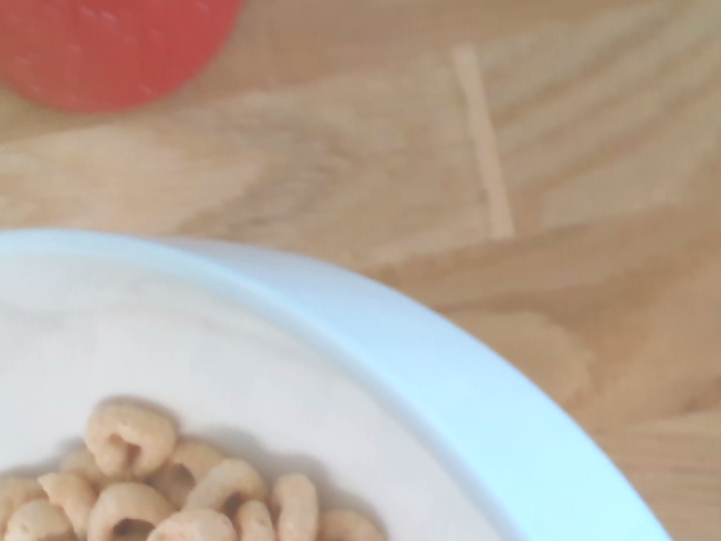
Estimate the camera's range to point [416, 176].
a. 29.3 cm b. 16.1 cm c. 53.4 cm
a
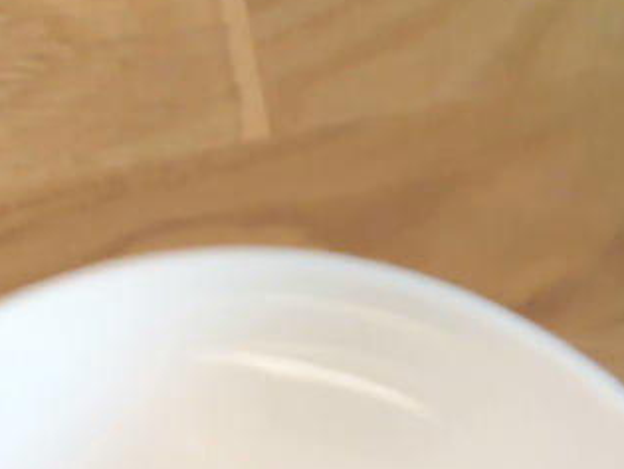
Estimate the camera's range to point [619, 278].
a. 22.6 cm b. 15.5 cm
a
